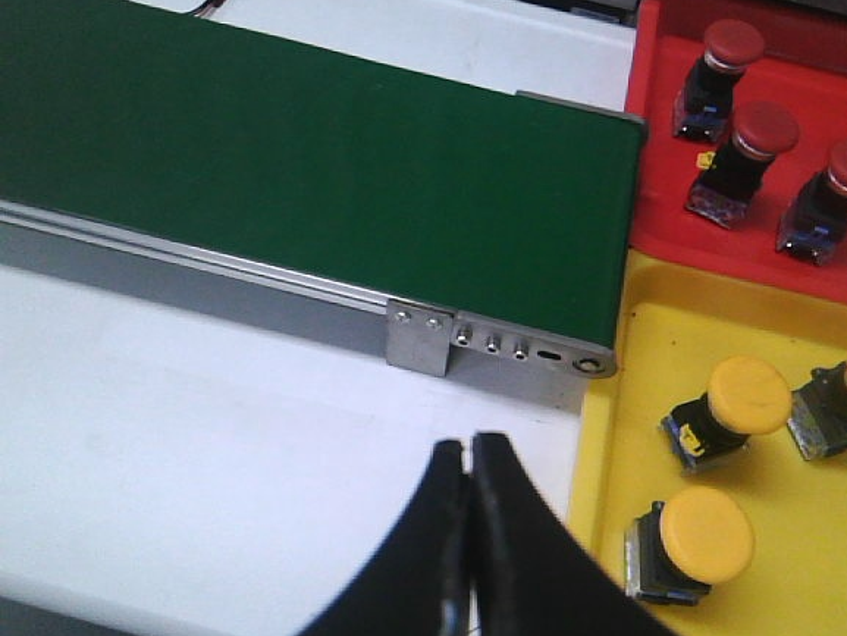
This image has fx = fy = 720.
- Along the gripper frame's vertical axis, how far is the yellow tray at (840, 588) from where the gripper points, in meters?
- 0.19 meters down
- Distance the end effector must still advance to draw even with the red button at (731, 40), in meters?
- 0.38 meters
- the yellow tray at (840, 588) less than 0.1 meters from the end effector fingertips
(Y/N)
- N
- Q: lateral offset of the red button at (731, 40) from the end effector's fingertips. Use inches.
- 6 inches right
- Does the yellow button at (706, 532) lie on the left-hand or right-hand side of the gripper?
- right
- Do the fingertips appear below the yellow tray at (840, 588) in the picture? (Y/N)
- N
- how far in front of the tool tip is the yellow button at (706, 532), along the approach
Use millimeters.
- 143 millimeters
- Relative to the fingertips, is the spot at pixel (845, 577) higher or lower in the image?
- lower
